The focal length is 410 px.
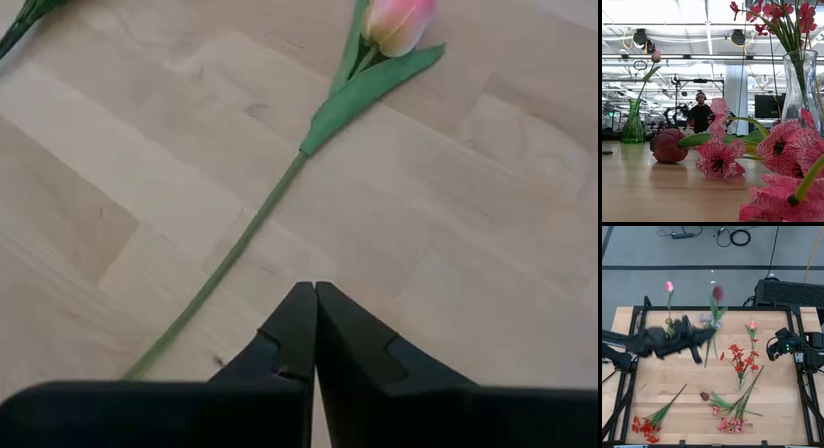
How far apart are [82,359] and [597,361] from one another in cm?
26.9

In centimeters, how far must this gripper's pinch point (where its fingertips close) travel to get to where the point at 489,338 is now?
13.3

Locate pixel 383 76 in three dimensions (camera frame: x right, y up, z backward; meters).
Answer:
(0.048, 0.085, -0.235)

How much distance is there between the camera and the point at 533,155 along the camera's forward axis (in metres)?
0.221

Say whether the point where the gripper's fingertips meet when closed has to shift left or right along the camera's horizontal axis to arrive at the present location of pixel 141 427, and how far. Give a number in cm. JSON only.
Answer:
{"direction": "left", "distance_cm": 1.8}

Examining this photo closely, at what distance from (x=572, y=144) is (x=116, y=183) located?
267mm

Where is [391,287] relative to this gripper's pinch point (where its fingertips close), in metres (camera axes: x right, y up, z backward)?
(0.044, -0.015, -0.105)

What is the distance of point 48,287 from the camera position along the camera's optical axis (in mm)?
244

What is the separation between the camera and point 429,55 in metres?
0.241

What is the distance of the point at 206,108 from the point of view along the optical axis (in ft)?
0.852

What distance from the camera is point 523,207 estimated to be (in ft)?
0.706

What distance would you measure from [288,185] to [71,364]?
0.166 m

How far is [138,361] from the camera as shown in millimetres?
224

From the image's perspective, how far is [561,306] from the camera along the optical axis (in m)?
0.201

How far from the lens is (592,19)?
0.235 m

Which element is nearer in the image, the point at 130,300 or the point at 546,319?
the point at 546,319

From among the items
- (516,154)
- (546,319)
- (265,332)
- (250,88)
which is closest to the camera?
(265,332)

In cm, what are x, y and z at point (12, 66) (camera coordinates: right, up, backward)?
(-22.2, 12.2, -29.7)

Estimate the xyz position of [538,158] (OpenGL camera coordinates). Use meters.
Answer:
(0.128, 0.035, -0.220)

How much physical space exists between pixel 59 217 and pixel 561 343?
0.296 m

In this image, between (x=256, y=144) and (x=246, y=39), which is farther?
(x=246, y=39)

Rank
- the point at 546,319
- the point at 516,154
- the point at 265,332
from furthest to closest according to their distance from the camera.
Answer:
the point at 516,154 → the point at 546,319 → the point at 265,332

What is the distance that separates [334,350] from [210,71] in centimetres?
23.5

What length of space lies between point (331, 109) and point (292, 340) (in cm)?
18.8

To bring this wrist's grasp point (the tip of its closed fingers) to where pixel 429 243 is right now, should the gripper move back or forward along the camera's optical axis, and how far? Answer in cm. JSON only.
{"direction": "forward", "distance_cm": 10.8}

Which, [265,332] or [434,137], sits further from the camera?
[434,137]

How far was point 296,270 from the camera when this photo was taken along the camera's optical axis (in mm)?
224
